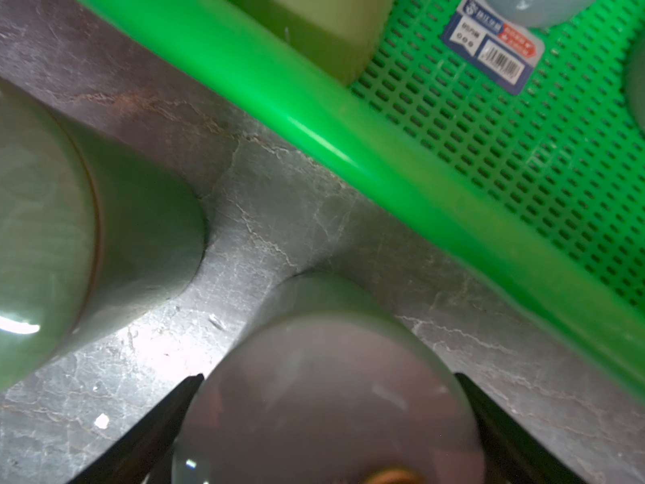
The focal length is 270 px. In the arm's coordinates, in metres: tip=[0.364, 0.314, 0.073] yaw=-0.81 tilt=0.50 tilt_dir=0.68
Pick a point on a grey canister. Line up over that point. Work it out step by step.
Grey canister: at (327, 398)
Where the gripper would land: (321, 392)
Gap right in the picture ≈ 0.000 m
Gap up in the picture ≈ 0.015 m (measured in the arm's xy plane; from this camera angle, the point appears below the landing spot)
Picture right, in the arm's axes = (cos(yaw), sin(yaw)) = (cos(-0.81), sin(-0.81)) = (0.689, -0.724)
Picture up, in the arm's axes = (-sin(yaw), cos(yaw)) = (0.724, 0.689)
Move = gap right · picture right + gap up · picture up = 0.000 · (0.689, -0.724) + 0.015 · (0.724, 0.689) = (0.011, 0.010) m
Goal = tip + move = (0.364, 0.314) + (0.011, 0.010) = (0.375, 0.324) m
Distance to move = √(0.011² + 0.010²) = 0.015 m
Lined up before moving (within 0.02 m)? 0.015 < 0.02, so yes
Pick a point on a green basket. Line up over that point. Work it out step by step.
Green basket: at (357, 138)
Where the gripper would land: (321, 392)
Gap right in the picture ≈ 0.005 m
Gap up in the picture ≈ 0.067 m
Picture right, in the arm's axes = (cos(yaw), sin(yaw)) = (cos(-0.81), sin(-0.81)) = (0.689, -0.724)
Picture up, in the arm's axes = (-sin(yaw), cos(yaw)) = (0.724, 0.689)
Move = gap right · picture right + gap up · picture up = 0.005 · (0.689, -0.724) + 0.067 · (0.724, 0.689) = (0.052, 0.043) m
Goal = tip + move = (0.364, 0.314) + (0.052, 0.043) = (0.416, 0.357) m
Distance to move = √(0.052² + 0.043²) = 0.067 m
Lined up before moving (within 0.02 m)? 0.067 ≥ 0.02, so no
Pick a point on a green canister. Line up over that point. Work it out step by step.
Green canister: at (13, 235)
Where the gripper would land: (321, 392)
Gap right in the picture ≈ -0.070 m
Gap up in the picture ≈ 0.049 m
Picture right, in the arm's axes = (cos(yaw), sin(yaw)) = (cos(-0.81), sin(-0.81)) = (0.689, -0.724)
Picture up, in the arm's axes = (-sin(yaw), cos(yaw)) = (0.724, 0.689)
Move = gap right · picture right + gap up · picture up = -0.070 · (0.689, -0.724) + 0.049 · (0.724, 0.689) = (-0.013, 0.084) m
Goal = tip + move = (0.364, 0.314) + (-0.013, 0.084) = (0.351, 0.398) m
Distance to move = √((-0.013)² + 0.084²) = 0.085 m
Lined up before moving (within 0.02 m)? 0.085 ≥ 0.02, so no
